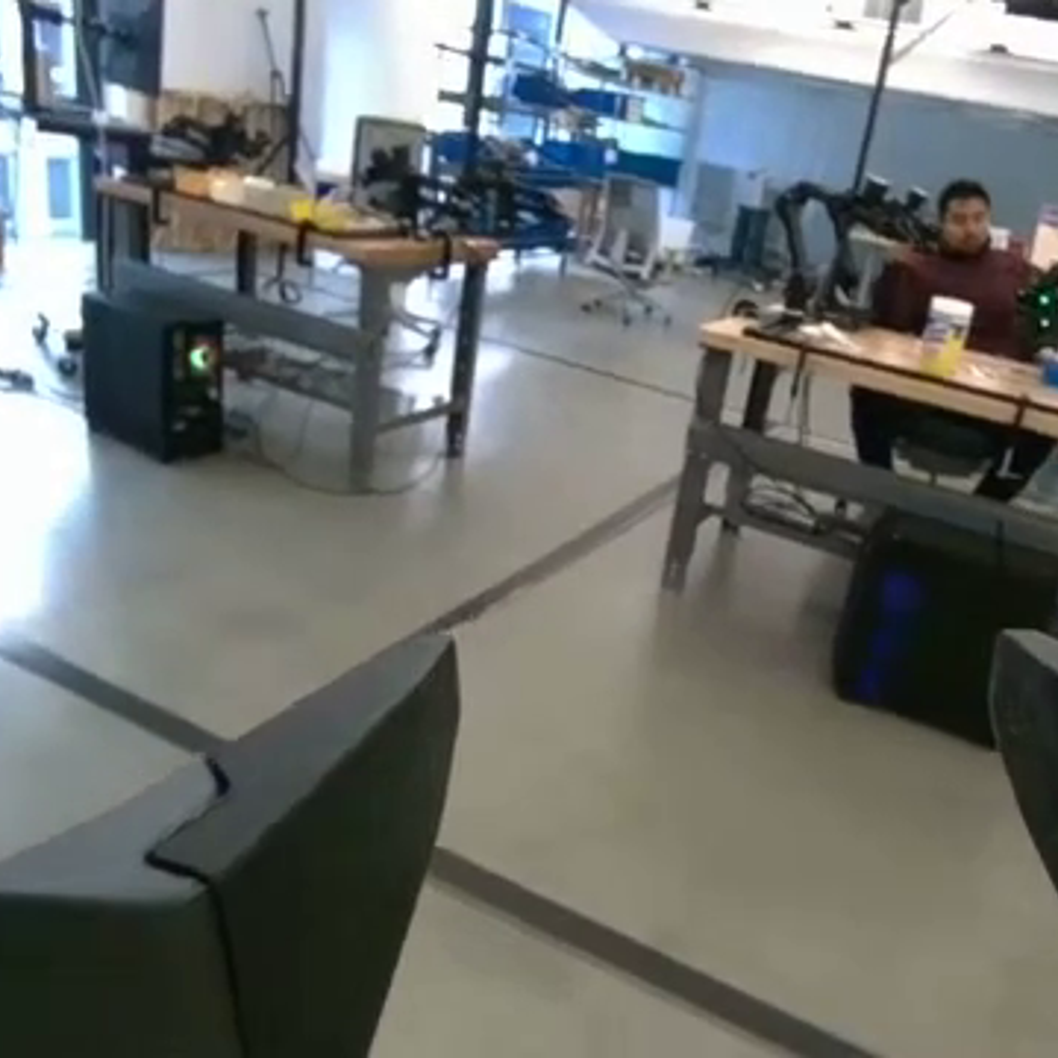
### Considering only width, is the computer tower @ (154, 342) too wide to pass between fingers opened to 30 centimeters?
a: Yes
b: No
a: Yes

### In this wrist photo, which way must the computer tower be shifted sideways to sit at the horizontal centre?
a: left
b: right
b: right

